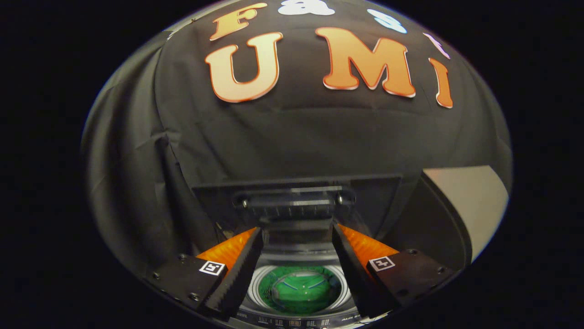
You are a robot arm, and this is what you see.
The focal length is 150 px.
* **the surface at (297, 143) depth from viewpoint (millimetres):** 531
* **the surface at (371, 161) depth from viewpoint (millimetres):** 536
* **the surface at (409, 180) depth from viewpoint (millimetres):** 558
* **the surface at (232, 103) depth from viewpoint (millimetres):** 465
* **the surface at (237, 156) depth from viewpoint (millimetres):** 583
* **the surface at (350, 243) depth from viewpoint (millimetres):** 102
